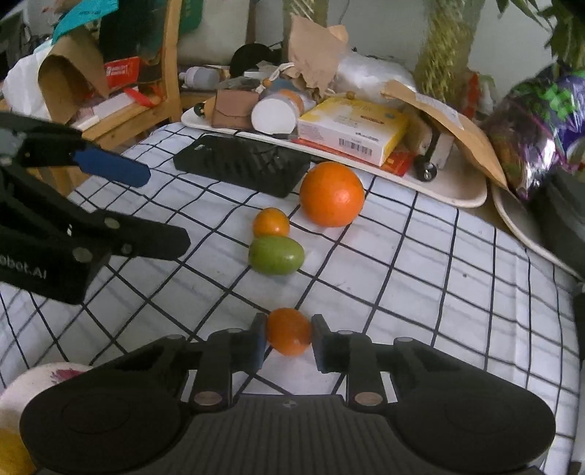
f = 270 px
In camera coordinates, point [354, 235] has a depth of 221 millimetres.
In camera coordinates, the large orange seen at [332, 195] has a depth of 194 millimetres.
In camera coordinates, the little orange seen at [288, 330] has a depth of 137 millimetres.
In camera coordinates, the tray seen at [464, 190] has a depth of 252 millimetres.
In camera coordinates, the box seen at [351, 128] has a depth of 278 millimetres.
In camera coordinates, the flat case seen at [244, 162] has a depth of 276 millimetres.
